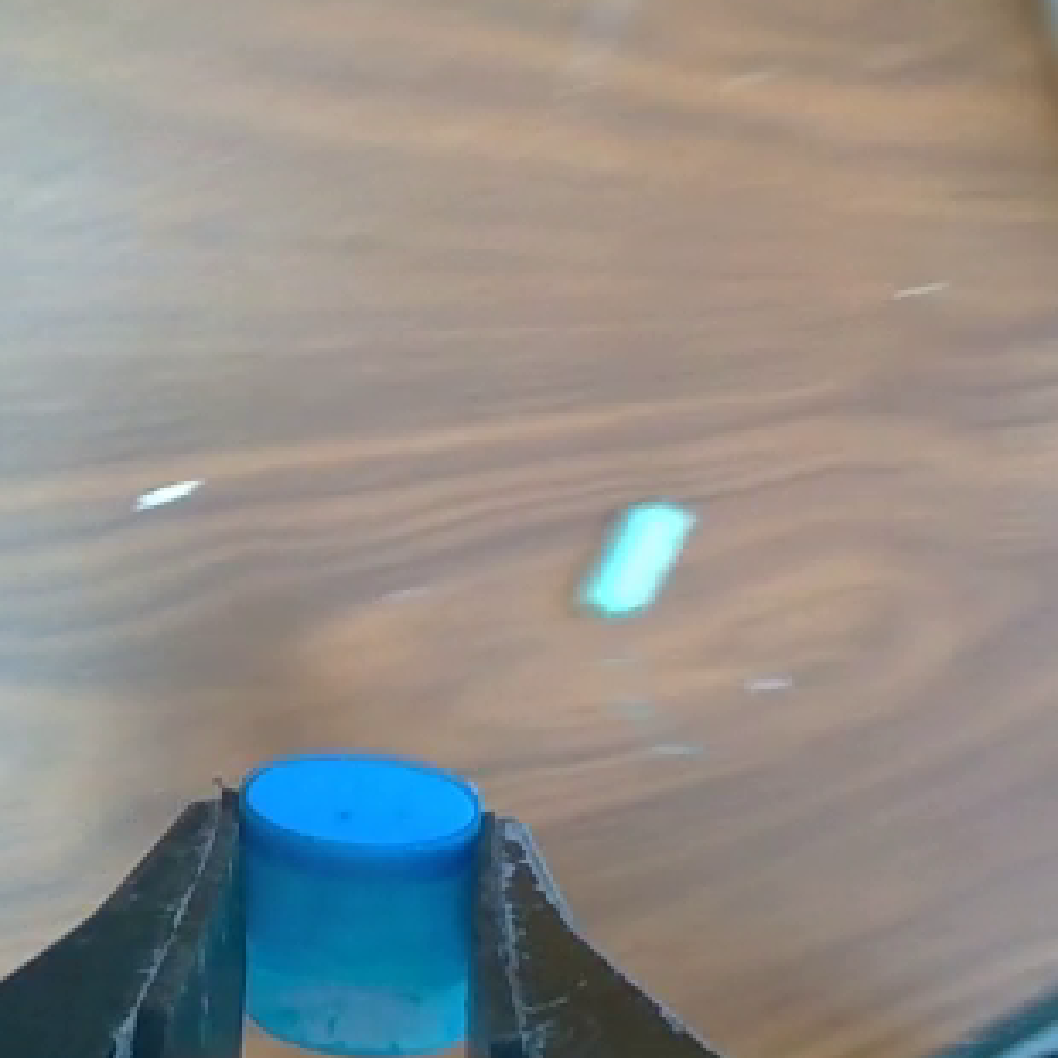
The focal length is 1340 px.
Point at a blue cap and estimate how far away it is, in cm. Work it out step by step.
Position in the image: (360, 844)
Edge pixels: (344, 1051), (367, 755)
Size in the image = sqrt((367 - 344)^2 + (1051 - 755)^2) = 297 px
Actual size: about 3.2 cm
Distance = focal length * actual size / size in the image = 1340 * 3.2 / 297 = 14.4 cm
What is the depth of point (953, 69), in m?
0.42
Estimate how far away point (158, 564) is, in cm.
27.5
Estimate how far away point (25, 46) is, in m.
0.24
